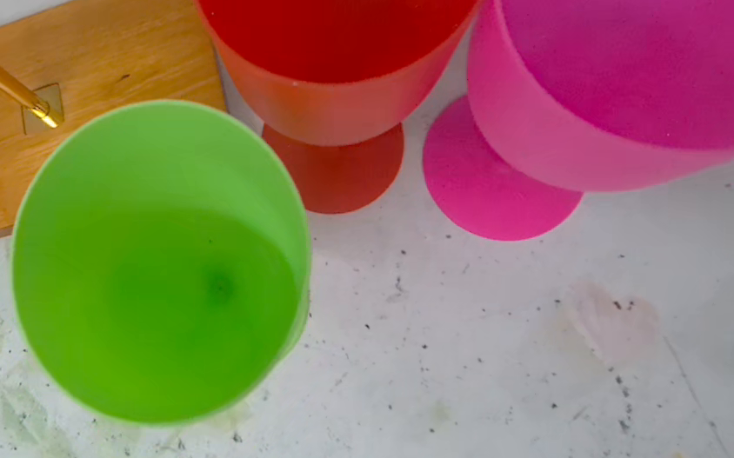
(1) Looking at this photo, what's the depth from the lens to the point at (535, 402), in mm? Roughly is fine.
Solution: 315
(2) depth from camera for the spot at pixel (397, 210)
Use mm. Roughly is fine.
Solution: 324
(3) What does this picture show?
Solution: Green, red and pink plastic goblets stand on a marked white surface beside a wooden board, seen from above.
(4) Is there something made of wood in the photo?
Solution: Yes, there is.
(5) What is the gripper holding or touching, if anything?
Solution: Nothing that can be seen; no gripper is in view.
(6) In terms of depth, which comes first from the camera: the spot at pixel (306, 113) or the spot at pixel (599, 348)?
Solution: spot at pixel (306, 113)
